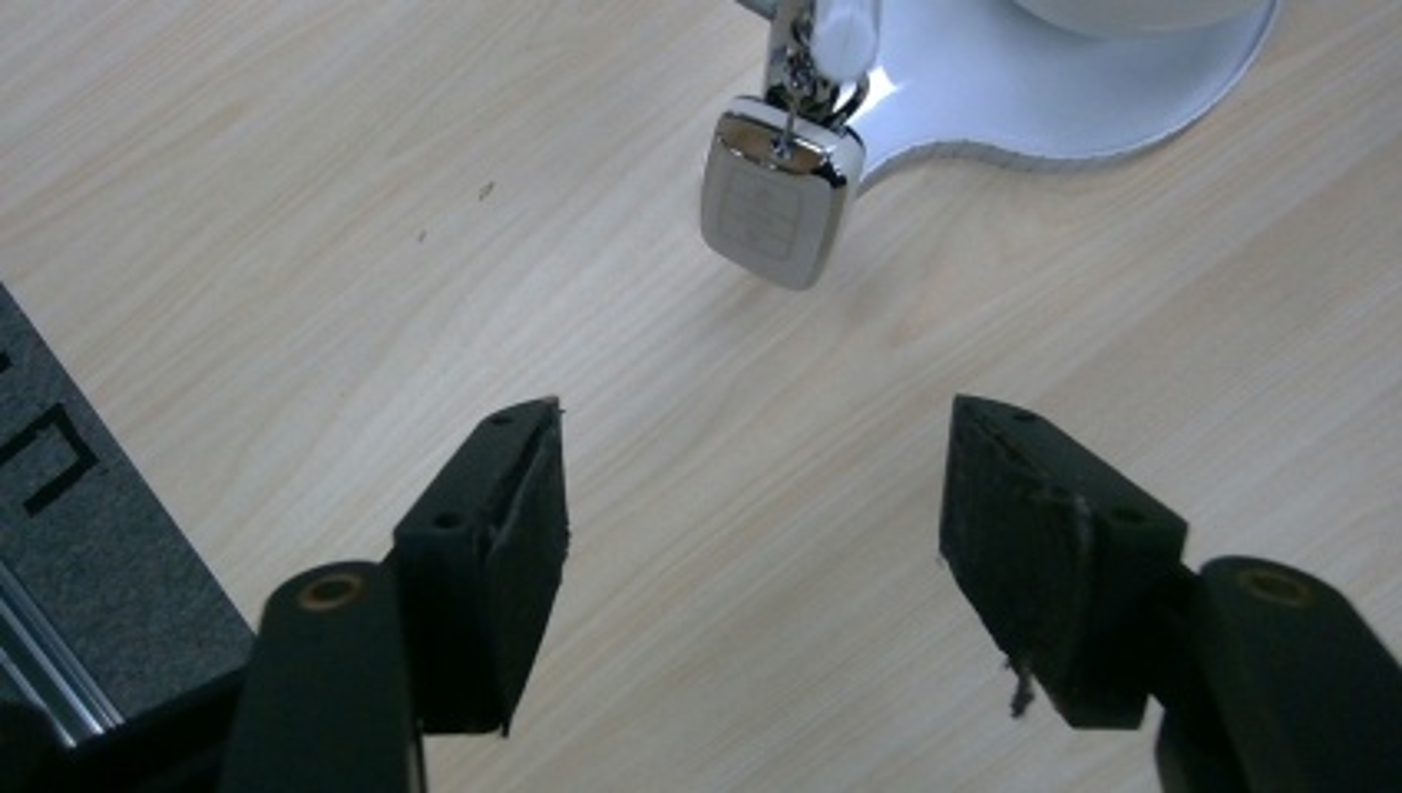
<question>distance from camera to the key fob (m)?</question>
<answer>0.184 metres</answer>
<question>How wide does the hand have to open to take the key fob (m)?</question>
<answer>0.038 metres</answer>
